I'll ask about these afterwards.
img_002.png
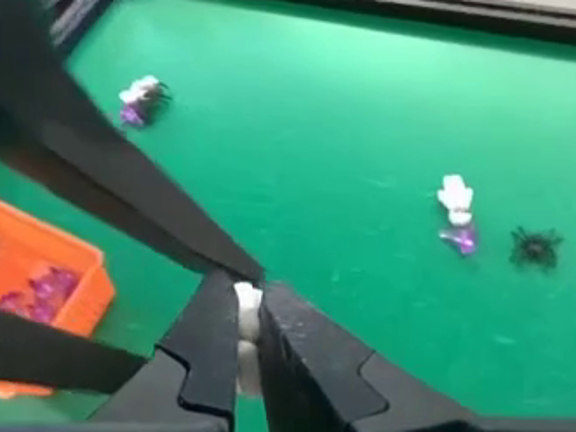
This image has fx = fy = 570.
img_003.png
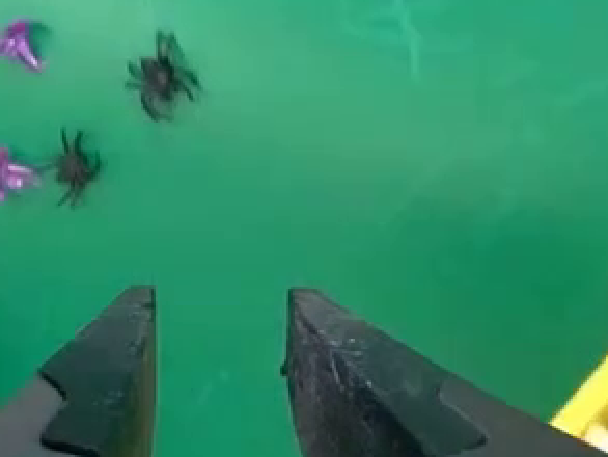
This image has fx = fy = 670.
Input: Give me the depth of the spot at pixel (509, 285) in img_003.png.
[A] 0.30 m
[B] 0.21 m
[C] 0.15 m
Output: B
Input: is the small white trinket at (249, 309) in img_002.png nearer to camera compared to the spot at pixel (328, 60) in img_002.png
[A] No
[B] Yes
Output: B
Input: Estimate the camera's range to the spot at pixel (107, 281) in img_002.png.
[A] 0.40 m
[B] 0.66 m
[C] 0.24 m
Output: A
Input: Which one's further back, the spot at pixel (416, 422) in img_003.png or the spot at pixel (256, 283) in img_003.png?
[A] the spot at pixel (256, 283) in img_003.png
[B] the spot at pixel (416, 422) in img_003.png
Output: A
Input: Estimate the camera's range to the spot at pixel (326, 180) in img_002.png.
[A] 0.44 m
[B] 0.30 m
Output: A
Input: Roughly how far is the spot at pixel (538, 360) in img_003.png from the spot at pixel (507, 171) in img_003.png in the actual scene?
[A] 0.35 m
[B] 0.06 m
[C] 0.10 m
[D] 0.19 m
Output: B
